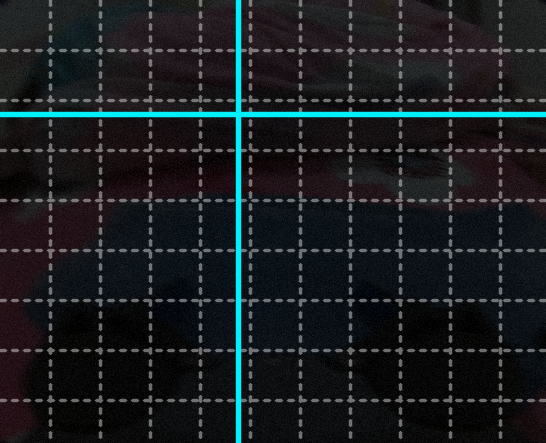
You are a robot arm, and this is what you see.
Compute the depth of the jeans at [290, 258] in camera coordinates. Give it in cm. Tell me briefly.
It's roughly 17.0 cm from the lens.

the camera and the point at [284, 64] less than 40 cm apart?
Yes.

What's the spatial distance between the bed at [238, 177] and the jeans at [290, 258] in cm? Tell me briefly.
Roughly 18.5 cm in a straight line.

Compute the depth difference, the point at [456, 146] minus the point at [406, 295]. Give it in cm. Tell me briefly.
Around 26.6 cm deeper.

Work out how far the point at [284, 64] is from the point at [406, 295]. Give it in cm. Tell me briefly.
Close to 26.5 cm.

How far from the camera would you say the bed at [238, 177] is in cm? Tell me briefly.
Its depth is about 32.6 cm.

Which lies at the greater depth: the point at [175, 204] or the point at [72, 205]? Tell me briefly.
I'd go with the point at [72, 205].

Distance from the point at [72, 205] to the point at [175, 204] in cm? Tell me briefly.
About 24.4 cm.

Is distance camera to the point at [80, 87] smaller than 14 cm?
No.

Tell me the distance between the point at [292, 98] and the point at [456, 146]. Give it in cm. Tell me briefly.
My estimate is 37.6 cm.

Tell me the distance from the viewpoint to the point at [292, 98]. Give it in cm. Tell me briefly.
Roughly 28.0 cm from the viewpoint.

